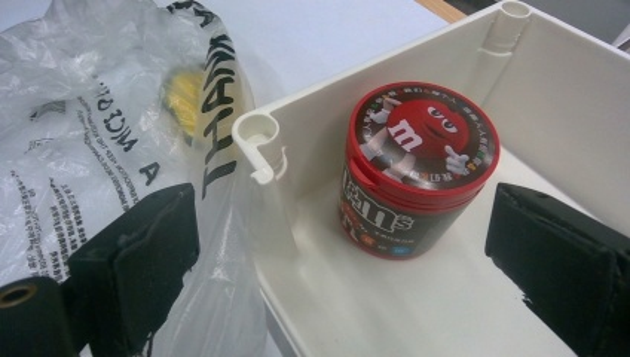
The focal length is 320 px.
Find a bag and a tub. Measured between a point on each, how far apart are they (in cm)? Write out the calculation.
Bag: pixel (80, 134), depth ~ 21.0 cm
Tub: pixel (416, 171), depth ~ 12.6 cm
Gap in the image plane ~ 19.5 cm
Depth gap = 21.0 - 12.6 = 8.4 cm
Total distance = sqrt(gap in the image plane**2 + depth gap**2) = sqrt(19.5**2 + 8.4**2) = 21.2 cm
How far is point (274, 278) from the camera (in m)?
0.172
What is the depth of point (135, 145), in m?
0.206
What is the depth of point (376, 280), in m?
0.177
